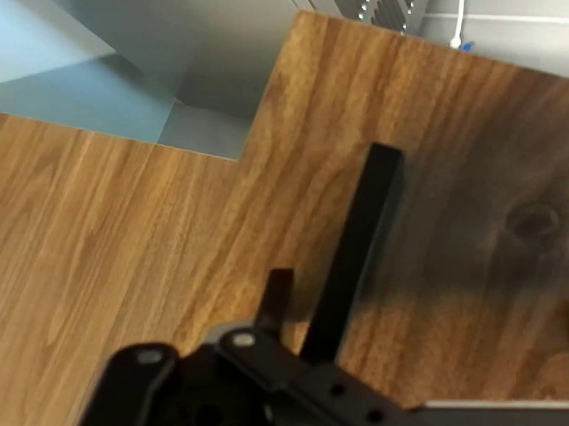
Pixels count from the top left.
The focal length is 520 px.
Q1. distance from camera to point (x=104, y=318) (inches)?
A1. About 18.1 inches

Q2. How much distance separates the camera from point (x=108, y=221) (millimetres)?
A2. About 497 millimetres

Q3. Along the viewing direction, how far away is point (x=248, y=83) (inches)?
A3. About 29.3 inches

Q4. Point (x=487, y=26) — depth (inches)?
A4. About 30.1 inches

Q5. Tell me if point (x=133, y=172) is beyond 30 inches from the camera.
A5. No

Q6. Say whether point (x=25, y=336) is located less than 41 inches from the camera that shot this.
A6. Yes

